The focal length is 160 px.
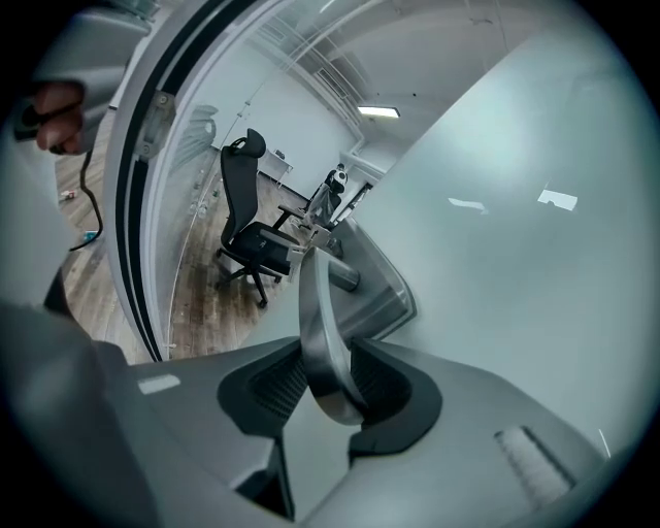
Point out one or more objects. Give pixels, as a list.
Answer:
- lever handle [322, 331]

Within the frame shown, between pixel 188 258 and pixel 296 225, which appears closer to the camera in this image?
pixel 188 258

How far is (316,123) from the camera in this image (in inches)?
120.66

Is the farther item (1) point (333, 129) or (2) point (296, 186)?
(2) point (296, 186)

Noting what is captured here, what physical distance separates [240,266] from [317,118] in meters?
3.929

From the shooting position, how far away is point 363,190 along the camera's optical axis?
3908 mm

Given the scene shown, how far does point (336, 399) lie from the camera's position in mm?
66

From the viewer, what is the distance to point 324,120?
9.982ft

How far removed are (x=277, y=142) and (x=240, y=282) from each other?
12.334 feet

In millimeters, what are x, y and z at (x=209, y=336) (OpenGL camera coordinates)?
(-754, -470, -767)

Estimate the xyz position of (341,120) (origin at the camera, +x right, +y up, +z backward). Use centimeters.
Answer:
(26.6, 352.8, -309.4)

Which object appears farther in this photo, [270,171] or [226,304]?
[270,171]

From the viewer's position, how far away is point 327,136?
332.6 centimetres

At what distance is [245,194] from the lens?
858mm

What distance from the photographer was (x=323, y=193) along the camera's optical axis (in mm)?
2448

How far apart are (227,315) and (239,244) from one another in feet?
1.674

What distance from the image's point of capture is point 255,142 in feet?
2.317

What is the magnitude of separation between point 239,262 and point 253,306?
0.371 metres
